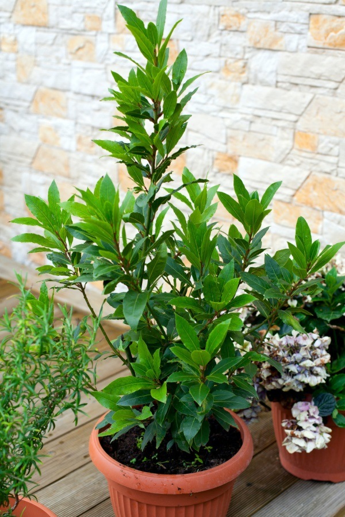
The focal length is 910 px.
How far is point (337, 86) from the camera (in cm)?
225.0
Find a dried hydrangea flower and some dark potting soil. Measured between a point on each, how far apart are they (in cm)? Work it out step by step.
Dried hydrangea flower: at (295, 361), depth ≈ 190.8 cm
Dark potting soil: at (174, 455), depth ≈ 171.9 cm
Offset in the image plane ≈ 29.9 cm
Depth offset = 190.8 - 171.9 = 18.9 cm
Total distance = sqrt(offset in the image plane^2 + depth offset^2) = sqrt(29.9^2 + 18.9^2) = 35.4 cm
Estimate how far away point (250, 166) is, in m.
2.508
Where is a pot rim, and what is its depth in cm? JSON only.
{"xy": [173, 478], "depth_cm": 161.9}
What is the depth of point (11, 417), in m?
1.431
